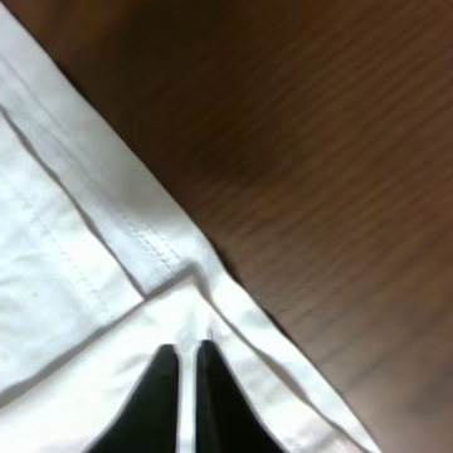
Prompt: How far are the pincers' tips from the white fabric at pixel x=3, y=258?
Response: 0.09 meters

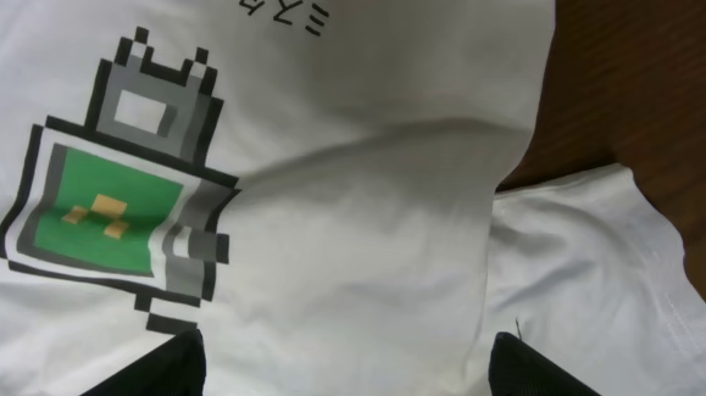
Prompt: How far are the pincers' tips from the garment at pixel x=266, y=156?
Response: 0.12 meters

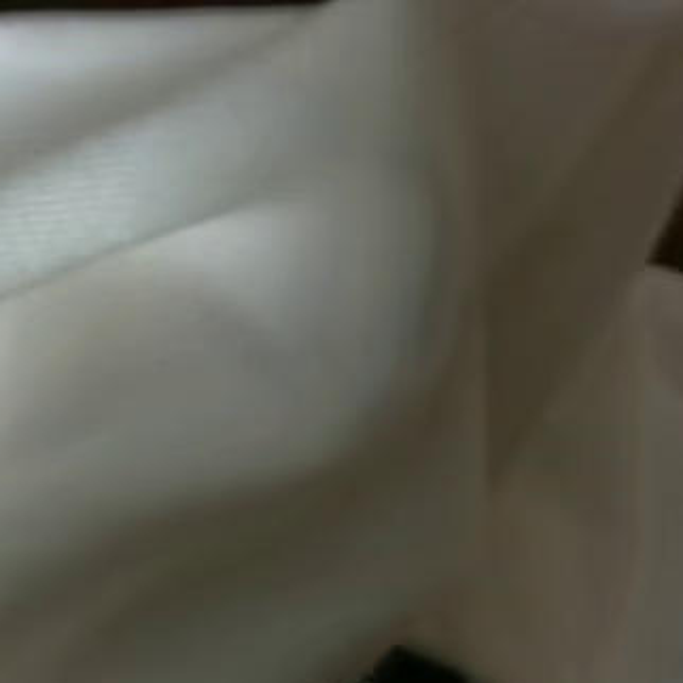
Prompt: How far are the pincers' tips from the white fabric at pixel x=147, y=389?
Response: 0.05 meters

